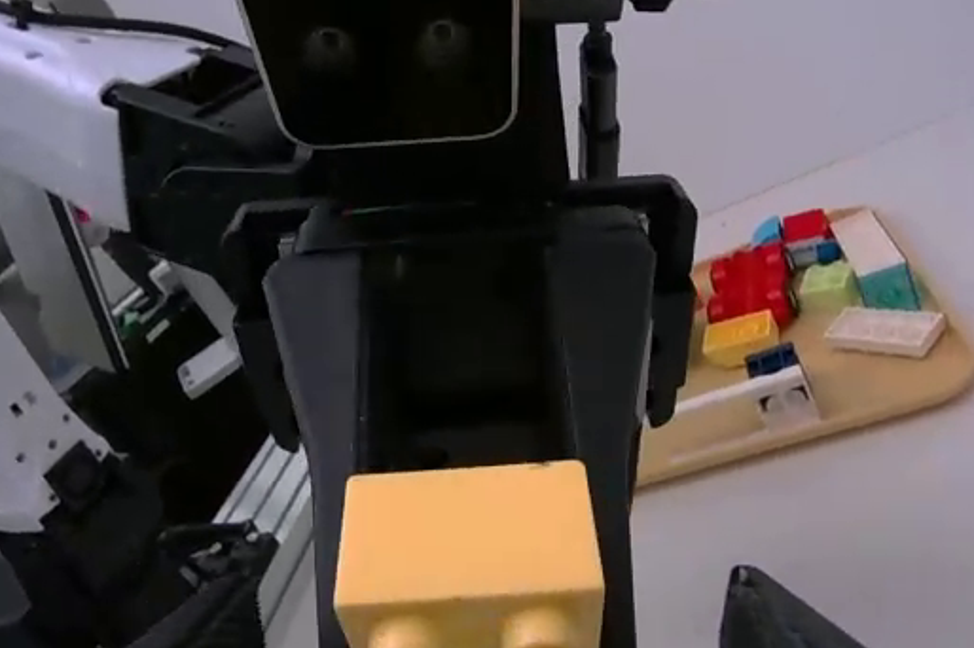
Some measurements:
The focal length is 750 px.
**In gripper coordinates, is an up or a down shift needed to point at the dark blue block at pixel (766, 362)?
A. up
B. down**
B.

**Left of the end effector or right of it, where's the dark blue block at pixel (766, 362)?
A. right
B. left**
A.

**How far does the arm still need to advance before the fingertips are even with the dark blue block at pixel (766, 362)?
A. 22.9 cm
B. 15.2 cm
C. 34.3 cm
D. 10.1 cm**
C.

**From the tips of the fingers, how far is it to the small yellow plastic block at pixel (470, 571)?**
1.3 cm.

